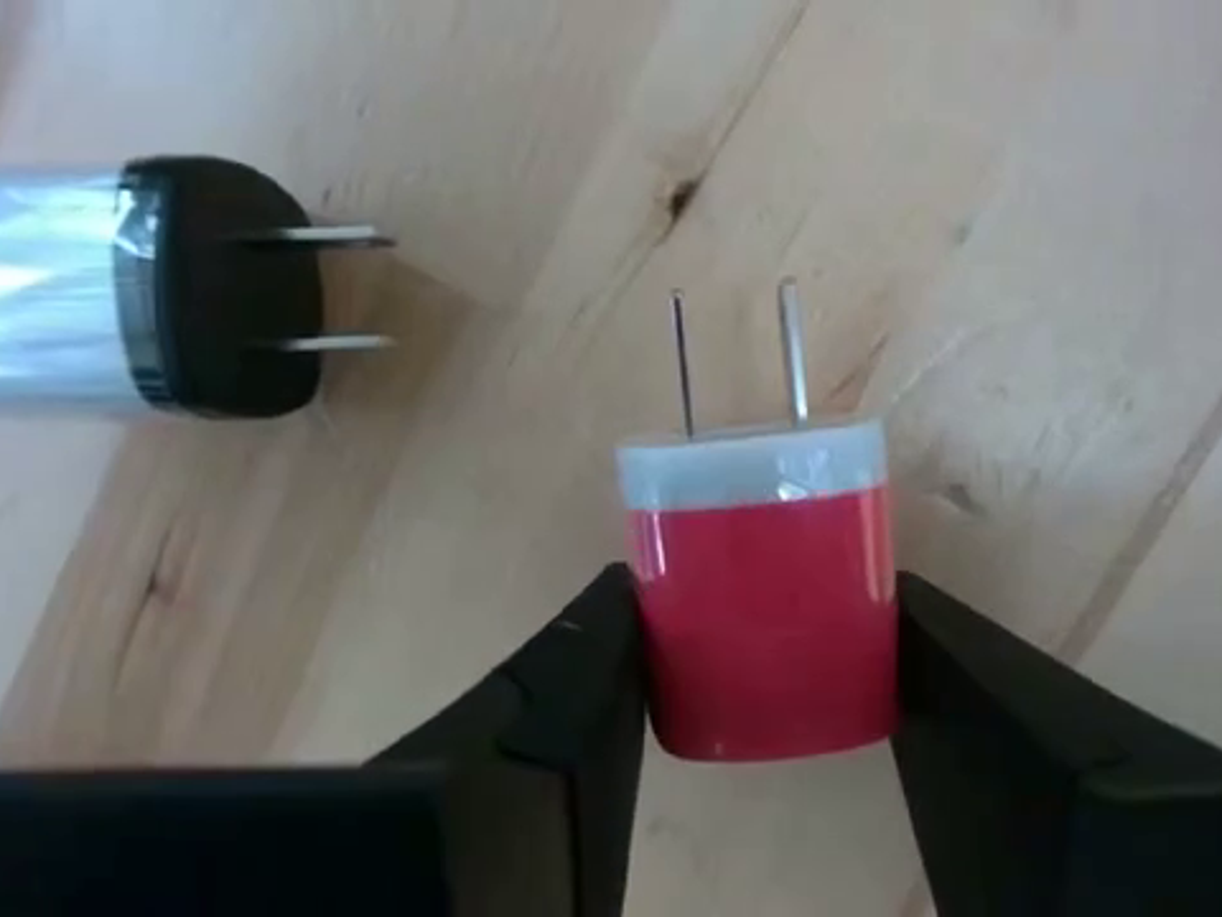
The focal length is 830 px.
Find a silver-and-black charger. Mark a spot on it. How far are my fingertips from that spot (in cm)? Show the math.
Where the fingertips would meet: pixel (764, 603), depth ≈ 10.9 cm
Silver-and-black charger: pixel (100, 289), depth ≈ 8.7 cm
Ahead = object depth - fingertip depth = 8.7 - 10.9 = -2.2 cm
Right of the fingertips ≈ -7.3 cm
Down from the fingertips ≈ -3.7 cm
Straight-line distance = sqrt(ahead^2 + right^2 + down^2) = sqrt((-2.2)^2 + (-7.3)^2 + (-3.7)^2) = 8.5 cm
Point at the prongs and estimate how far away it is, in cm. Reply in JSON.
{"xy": [795, 357], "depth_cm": 10.9}
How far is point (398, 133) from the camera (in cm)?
11.1
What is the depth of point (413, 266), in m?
0.113
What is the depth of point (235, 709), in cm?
12.1
